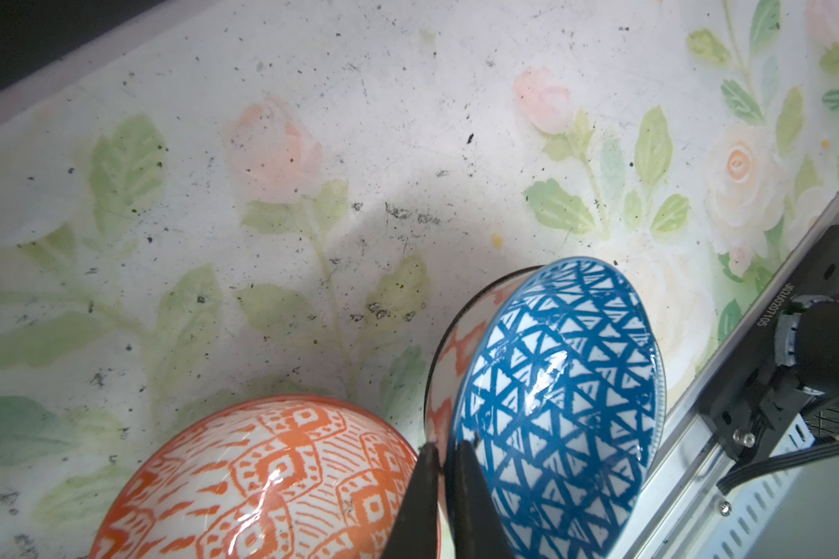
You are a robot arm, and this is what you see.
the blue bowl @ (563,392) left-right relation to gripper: right
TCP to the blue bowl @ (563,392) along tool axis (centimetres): 6
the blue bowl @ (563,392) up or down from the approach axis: down
